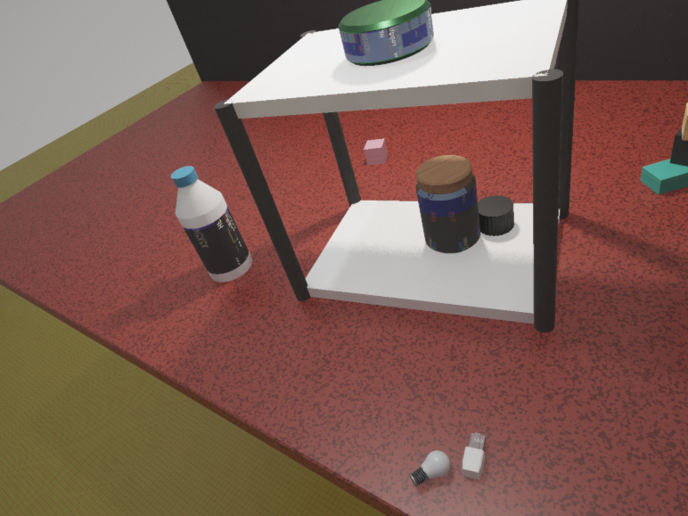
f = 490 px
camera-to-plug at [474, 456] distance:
396 mm
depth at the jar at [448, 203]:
536 mm
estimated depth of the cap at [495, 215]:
577 mm
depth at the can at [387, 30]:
414 mm
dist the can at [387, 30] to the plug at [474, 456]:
361 mm
